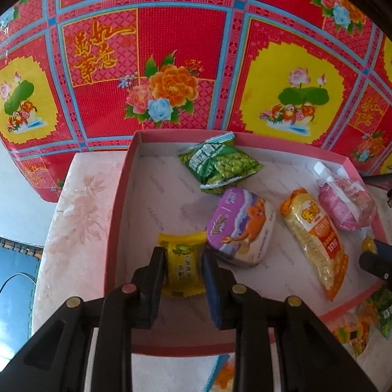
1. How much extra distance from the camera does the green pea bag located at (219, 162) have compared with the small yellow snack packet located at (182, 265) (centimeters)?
around 4.3 cm
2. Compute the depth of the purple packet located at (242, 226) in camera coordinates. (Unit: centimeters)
around 12.9 cm
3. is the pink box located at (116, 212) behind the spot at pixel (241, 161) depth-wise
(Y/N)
N
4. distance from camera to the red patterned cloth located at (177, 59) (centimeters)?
around 11.8 cm
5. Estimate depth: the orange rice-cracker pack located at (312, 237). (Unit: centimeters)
around 13.0 cm
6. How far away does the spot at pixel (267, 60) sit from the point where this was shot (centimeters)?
around 11.6 cm
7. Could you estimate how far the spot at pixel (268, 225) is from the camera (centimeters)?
around 13.4 cm
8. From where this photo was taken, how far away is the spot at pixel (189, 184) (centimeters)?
around 16.7 cm
